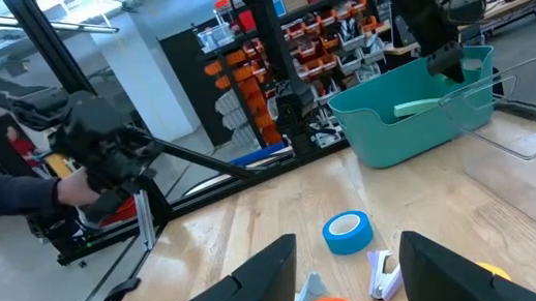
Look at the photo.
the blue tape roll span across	2 inches
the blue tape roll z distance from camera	18 inches
